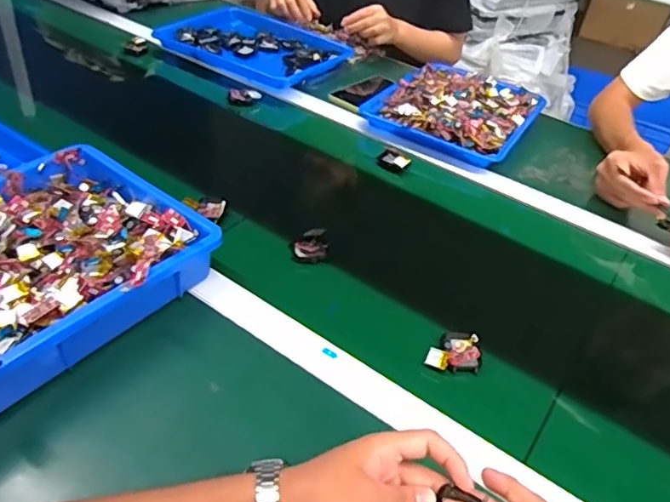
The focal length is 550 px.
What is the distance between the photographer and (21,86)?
135.3 centimetres

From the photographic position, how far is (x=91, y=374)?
48.9 centimetres

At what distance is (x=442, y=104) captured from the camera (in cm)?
91.4

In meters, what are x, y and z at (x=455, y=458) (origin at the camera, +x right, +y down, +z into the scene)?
(0.083, 0.143, 0.377)

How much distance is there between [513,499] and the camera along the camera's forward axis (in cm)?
35.8

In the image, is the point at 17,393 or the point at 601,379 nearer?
the point at 17,393

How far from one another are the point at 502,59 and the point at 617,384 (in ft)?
2.99

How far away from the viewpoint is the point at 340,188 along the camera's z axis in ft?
4.66

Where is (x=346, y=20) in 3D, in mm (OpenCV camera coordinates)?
(23, -443, 1055)

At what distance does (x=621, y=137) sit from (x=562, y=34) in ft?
2.99

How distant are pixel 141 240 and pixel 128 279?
80 mm

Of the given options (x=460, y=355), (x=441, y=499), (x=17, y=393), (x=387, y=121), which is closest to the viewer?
(x=441, y=499)

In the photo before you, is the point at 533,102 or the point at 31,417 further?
the point at 533,102

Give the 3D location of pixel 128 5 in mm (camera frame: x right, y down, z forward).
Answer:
(-433, -514, 1150)

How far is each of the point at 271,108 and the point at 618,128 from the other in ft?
1.88

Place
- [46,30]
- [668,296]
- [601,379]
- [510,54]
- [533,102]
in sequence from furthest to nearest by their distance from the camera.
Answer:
1. [510,54]
2. [46,30]
3. [601,379]
4. [533,102]
5. [668,296]

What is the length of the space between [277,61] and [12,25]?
2.514ft

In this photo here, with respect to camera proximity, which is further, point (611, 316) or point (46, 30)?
point (46, 30)

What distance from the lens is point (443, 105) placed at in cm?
91.3

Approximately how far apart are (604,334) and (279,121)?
751 mm

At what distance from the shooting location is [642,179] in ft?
2.52

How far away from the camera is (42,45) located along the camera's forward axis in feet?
4.19

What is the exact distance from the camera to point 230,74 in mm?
1003
